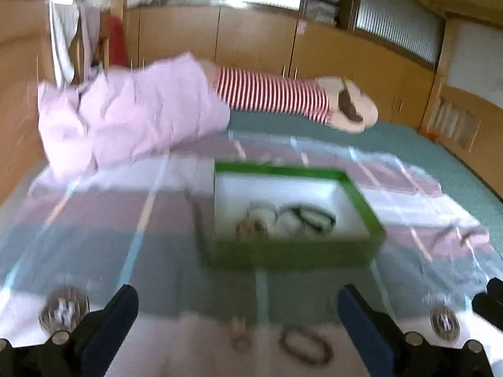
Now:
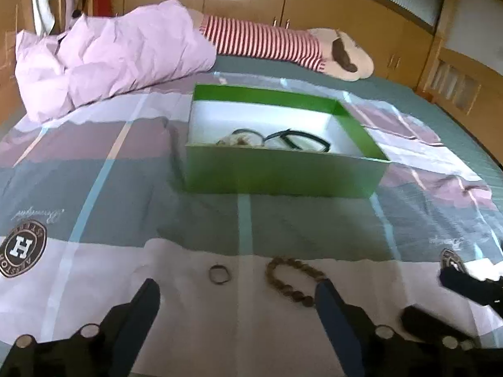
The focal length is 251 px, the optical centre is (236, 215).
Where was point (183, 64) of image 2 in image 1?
[200, 128]
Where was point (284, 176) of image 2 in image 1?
[295, 257]
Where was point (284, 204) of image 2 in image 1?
[294, 279]
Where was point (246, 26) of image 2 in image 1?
[257, 80]
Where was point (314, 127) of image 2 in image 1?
[322, 197]
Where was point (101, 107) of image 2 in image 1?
[124, 171]
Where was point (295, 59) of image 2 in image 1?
[304, 113]
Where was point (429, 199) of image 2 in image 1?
[426, 258]
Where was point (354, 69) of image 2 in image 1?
[360, 120]
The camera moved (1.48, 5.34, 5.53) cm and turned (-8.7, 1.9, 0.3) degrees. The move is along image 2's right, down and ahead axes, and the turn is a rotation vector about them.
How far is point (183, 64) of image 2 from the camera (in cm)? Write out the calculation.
In image 1: (200, 128)
Lens distortion: too large to triangulate
Depth by eye ≈ 55.5 cm
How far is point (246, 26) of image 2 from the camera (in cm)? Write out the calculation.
In image 1: (257, 80)
Lens distortion: too large to triangulate
Depth by eye ≈ 80.7 cm
